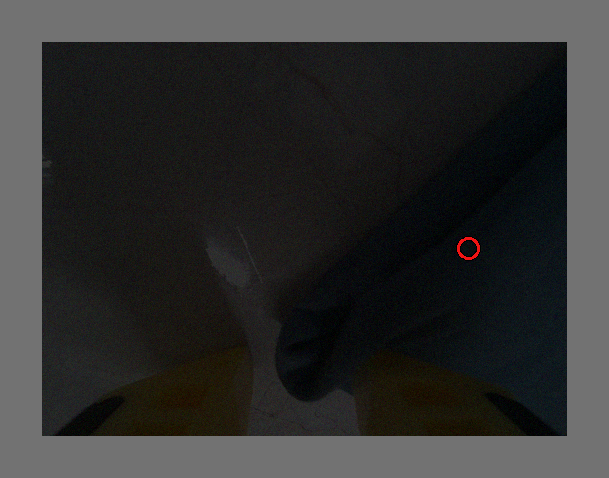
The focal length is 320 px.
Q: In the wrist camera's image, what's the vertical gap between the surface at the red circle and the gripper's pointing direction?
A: Go 39 millimetres up.
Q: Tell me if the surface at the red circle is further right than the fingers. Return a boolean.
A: True
